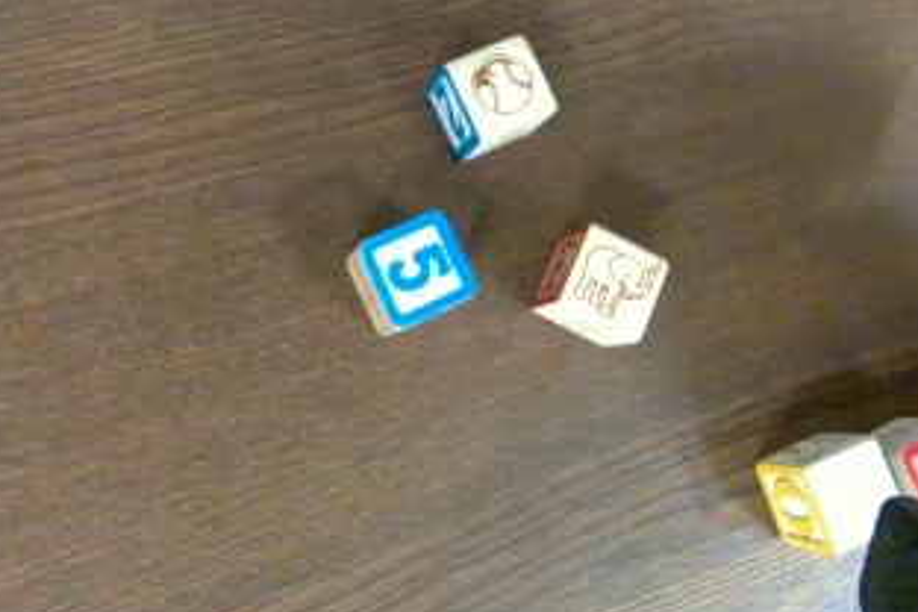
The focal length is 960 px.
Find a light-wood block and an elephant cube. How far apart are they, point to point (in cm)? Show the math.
Light-wood block: pixel (828, 484), depth ~ 31.5 cm
Elephant cube: pixel (598, 289), depth ~ 31.4 cm
Offset in the image plane ~ 10.0 cm
Depth offset = 31.5 - 31.4 = 0.1 cm
Distance = sqrt(offset in the image plane**2 + depth offset**2) = sqrt(10.0**2 + 0.1**2) = 10.0 cm
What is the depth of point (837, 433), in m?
0.341
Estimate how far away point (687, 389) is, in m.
0.346
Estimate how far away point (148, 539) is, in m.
0.301
